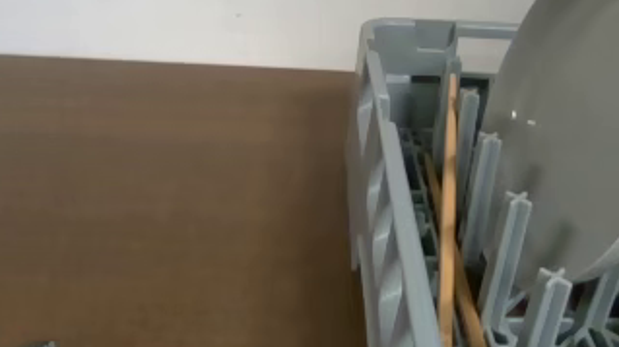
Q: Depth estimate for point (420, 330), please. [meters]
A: ~0.198 m
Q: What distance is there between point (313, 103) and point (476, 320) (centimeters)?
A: ~29.6 cm
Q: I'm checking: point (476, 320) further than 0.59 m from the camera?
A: No
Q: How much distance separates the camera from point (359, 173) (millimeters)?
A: ~356 mm
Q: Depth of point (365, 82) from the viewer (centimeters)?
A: ~37.7 cm
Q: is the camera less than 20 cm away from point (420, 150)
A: No
